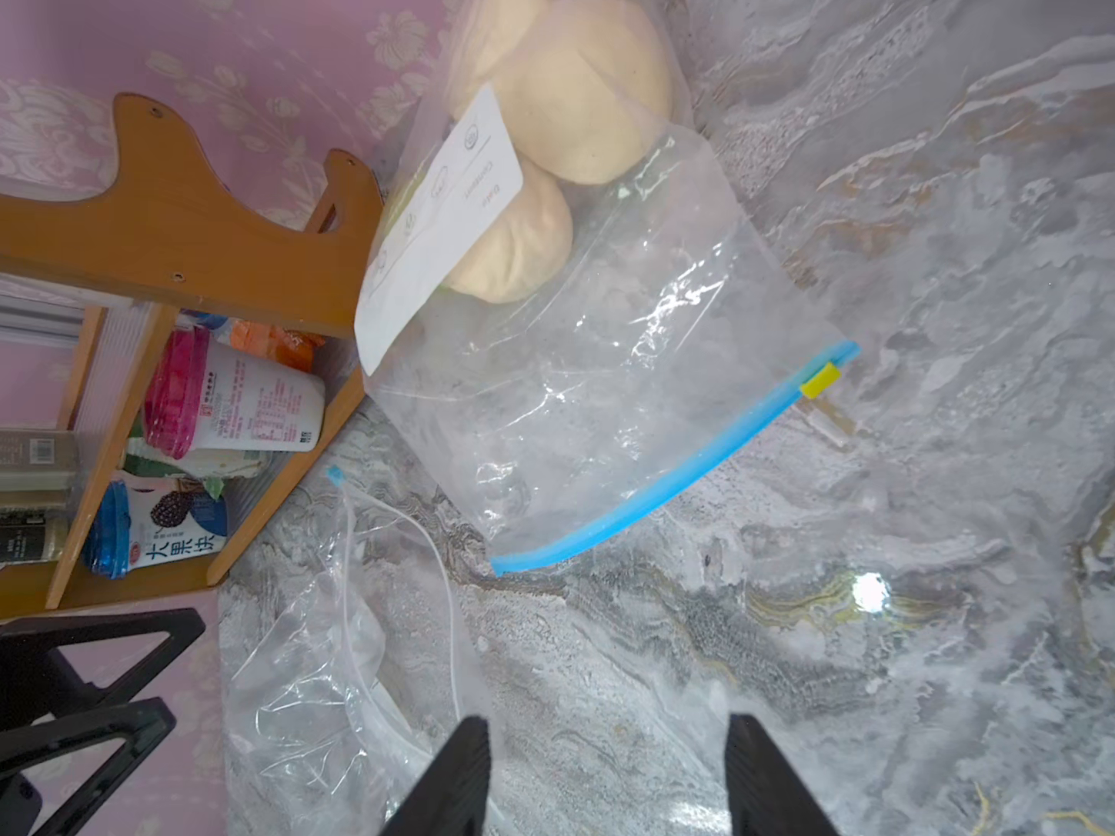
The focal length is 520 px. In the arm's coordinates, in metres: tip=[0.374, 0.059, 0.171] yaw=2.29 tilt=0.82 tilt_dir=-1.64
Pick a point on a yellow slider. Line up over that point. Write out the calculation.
Yellow slider: at (819, 381)
Spot straight below the gripper: (831, 606)
Error right in the image: about -0.001 m
Error up in the image: about 0.090 m
Image right, in the arm's axes = (cos(yaw), sin(yaw)) = (cos(2.29), sin(2.29)) = (-0.659, 0.752)
Image up, in the arm's axes = (-sin(yaw), cos(yaw)) = (-0.752, -0.659)
Move = error right * image right + error up * image up = -0.001 * (-0.659, 0.752) + 0.090 * (-0.752, -0.659) = (-0.067, -0.060) m
Target = tip + move = (0.374, 0.059) + (-0.067, -0.060) = (0.307, -0.001) m
Length of the move = sqrt((-0.067)^2 + (-0.060)^2) = 0.090 m
Lined up to begin with (within 0.02 m)? 0.090 >= 0.02, so no
